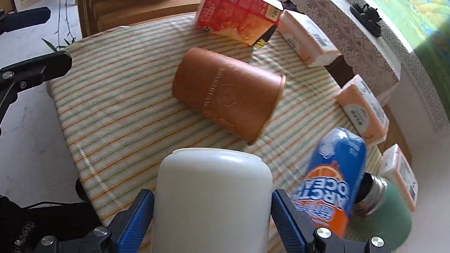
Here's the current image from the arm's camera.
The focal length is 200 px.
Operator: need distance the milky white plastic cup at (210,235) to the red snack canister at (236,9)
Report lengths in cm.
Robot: That's roughly 22.9 centimeters.
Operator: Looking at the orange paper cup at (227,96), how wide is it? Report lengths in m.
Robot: 0.057 meters
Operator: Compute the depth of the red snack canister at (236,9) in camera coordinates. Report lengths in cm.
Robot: Somewhere near 19.7 centimeters.
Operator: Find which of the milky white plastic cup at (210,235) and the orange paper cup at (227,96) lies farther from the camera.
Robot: My answer is the orange paper cup.
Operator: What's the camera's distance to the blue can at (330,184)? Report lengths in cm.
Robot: About 14.7 centimeters from the camera.
